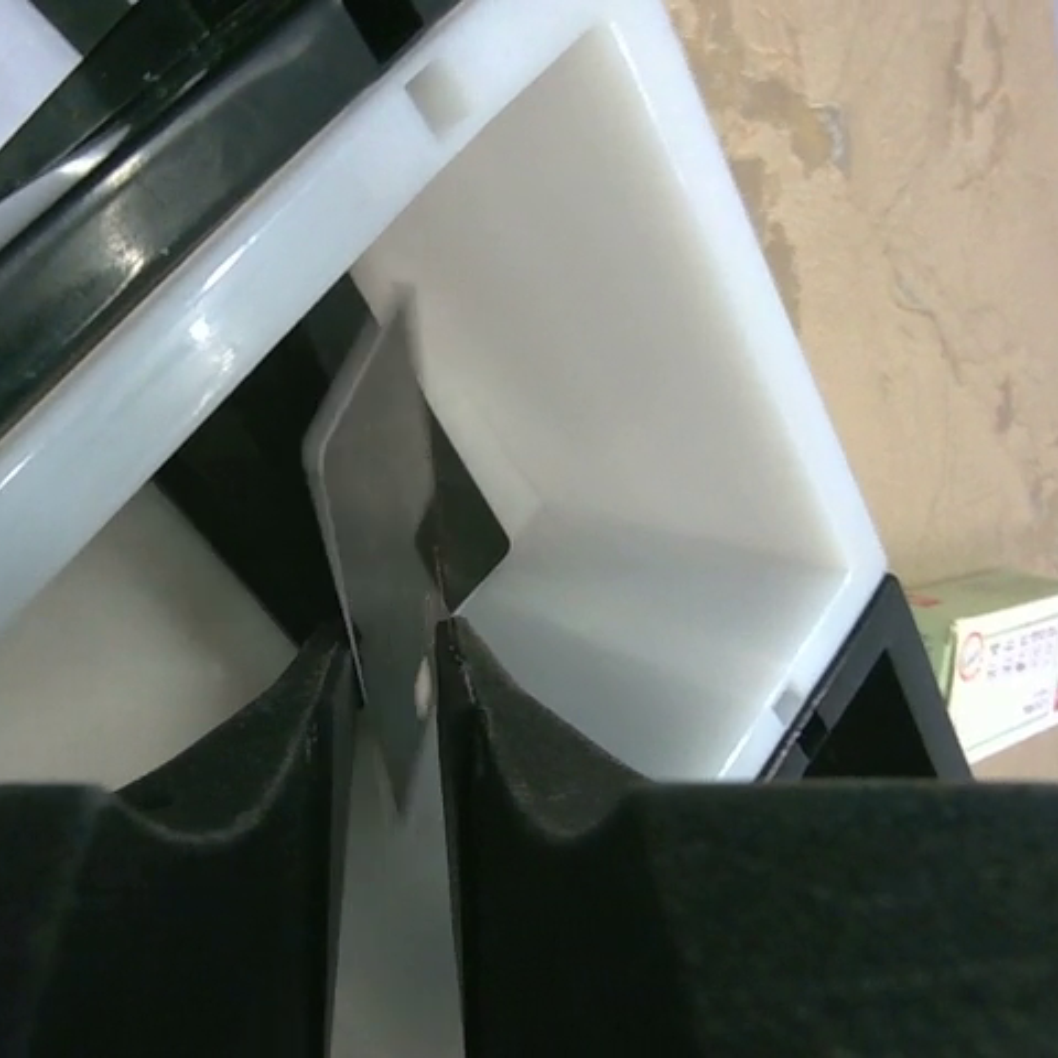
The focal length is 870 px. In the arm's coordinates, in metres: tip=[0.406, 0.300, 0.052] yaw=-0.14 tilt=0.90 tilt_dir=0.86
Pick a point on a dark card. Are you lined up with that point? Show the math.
Dark card: pixel (252, 514)
Going straight down, the gripper lands at: (310, 597)
Error right in the image ≈ -0.012 m
Error up in the image ≈ 0.019 m
Image right, in the arm's axes = (cos(yaw), sin(yaw)) = (cos(-0.14), sin(-0.14)) = (0.990, -0.140)
Image up, in the arm's axes = (-sin(yaw), cos(yaw)) = (0.140, 0.990)
Move = error right × image right + error up × image up = -0.012 × (0.990, -0.140) + 0.019 × (0.140, 0.990) = (-0.009, 0.020) m
Target = tip + move = (0.406, 0.300) + (-0.009, 0.020) = (0.397, 0.320) m
Length of the move = √((-0.009)² + 0.020²) = 0.022 m
Lined up (within 0.02 m)? 0.022 ≥ 0.02, so no
